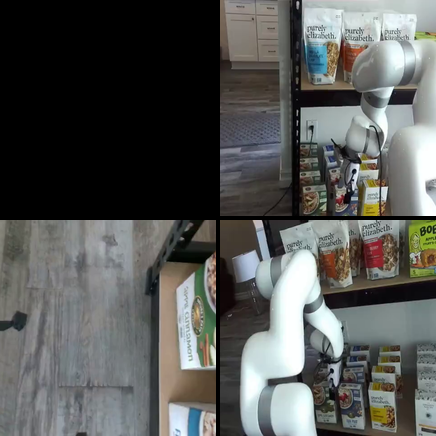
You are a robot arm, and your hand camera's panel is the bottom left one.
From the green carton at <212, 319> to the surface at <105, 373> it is 235 millimeters.
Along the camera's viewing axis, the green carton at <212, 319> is 297 millimeters out.
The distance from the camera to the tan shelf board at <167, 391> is 400 millimeters.
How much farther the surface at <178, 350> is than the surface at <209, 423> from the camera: 144 millimeters.
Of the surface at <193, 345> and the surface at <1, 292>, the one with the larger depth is the surface at <1, 292>.
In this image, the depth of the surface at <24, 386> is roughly 469 millimeters.
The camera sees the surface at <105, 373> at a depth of 479 millimeters.
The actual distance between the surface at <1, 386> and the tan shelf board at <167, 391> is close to 279 millimeters.
